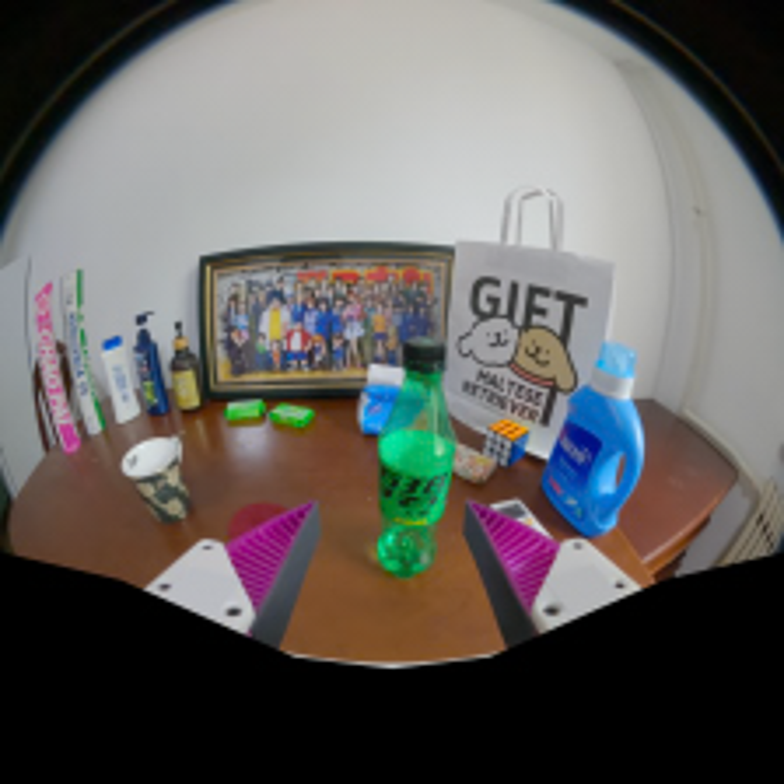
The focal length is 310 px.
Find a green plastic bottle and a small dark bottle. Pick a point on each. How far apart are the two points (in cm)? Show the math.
Green plastic bottle: at (418, 442), depth ≈ 22.0 cm
Small dark bottle: at (187, 379), depth ≈ 56.4 cm
Offset across the image ≈ 47.5 cm
Depth offset = 56.4 - 22.0 = 34.4 cm
Total distance = √(offset across the image² + depth offset²) = √(47.5² + 34.4²) = 58.6 cm
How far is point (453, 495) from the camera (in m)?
0.416
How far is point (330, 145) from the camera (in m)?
0.557
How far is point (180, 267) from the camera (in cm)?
60.9
